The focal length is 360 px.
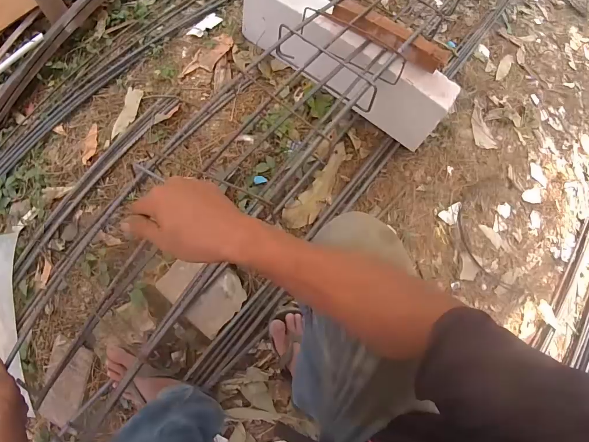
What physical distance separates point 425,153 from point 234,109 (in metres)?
0.51

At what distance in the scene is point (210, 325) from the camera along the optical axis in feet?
2.31

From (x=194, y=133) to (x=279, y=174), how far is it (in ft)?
0.78

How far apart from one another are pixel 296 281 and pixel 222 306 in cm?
43.3

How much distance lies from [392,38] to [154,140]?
1.946 feet

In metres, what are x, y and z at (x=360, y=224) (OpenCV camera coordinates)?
(0.077, 0.004, 0.412)

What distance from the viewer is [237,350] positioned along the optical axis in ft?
2.33

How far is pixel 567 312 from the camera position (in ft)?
2.74

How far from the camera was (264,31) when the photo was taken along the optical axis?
82.0cm

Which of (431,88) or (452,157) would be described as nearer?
(431,88)

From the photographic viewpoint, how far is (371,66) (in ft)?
2.35

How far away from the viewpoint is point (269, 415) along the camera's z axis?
0.67 meters

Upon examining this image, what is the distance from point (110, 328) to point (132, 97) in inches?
21.47

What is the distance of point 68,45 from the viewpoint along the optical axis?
32.21 inches

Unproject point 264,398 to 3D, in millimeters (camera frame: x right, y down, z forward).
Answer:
(-75, 378, 701)

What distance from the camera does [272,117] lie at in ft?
2.81

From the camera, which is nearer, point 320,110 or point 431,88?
point 431,88

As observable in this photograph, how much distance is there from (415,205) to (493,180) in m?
0.28

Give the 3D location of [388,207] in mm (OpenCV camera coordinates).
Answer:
(229, -33, 851)

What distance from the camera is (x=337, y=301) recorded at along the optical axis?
0.34 meters
